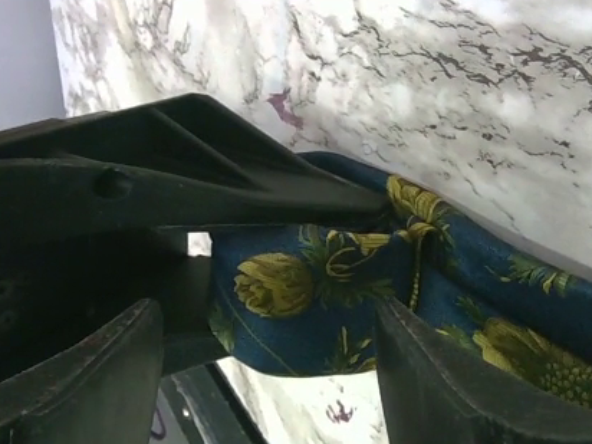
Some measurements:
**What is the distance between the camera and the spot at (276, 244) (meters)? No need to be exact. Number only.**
0.15

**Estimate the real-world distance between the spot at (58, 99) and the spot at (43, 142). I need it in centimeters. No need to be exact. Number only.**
67

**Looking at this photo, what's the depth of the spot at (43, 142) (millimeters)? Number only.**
148

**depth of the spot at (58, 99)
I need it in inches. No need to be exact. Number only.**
30

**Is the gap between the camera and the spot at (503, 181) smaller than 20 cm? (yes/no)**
yes

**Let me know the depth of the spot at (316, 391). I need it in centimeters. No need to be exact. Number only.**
26

